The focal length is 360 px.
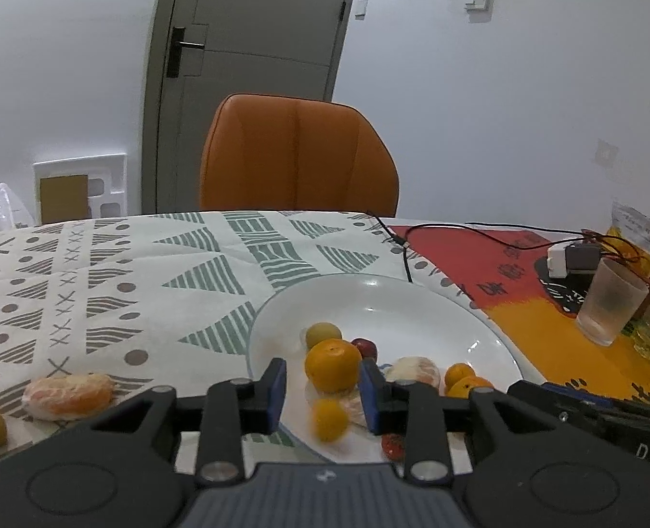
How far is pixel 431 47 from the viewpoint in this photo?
1024 millimetres

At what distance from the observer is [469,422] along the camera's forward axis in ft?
0.288

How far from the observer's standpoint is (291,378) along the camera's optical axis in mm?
230

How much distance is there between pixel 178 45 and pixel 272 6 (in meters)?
0.446

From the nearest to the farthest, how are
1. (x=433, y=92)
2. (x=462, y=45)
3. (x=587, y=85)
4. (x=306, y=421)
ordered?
(x=306, y=421) < (x=587, y=85) < (x=462, y=45) < (x=433, y=92)

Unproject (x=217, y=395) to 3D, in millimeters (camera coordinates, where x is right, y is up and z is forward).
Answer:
(-29, -35, 89)

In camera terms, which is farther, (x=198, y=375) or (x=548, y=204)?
(x=548, y=204)

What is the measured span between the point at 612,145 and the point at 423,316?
0.680 meters

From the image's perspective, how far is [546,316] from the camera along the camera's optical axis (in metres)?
0.409

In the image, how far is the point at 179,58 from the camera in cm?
124.7

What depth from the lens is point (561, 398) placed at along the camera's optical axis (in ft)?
0.417

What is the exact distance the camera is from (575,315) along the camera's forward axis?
430 millimetres

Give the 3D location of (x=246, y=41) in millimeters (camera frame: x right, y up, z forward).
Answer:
(-341, 982, 1328)

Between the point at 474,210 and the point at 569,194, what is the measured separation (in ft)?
1.046

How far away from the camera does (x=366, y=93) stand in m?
1.394

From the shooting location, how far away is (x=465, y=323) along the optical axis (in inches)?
11.51

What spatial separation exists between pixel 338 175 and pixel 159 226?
489 millimetres

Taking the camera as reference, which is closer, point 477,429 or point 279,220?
point 477,429

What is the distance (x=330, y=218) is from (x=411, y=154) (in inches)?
31.87

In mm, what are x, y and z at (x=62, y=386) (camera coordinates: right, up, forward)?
(-166, -75, 172)

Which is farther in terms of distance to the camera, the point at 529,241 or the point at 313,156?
the point at 313,156

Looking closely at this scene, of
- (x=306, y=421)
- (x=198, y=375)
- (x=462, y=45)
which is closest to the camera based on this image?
(x=306, y=421)

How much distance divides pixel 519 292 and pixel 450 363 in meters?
0.249
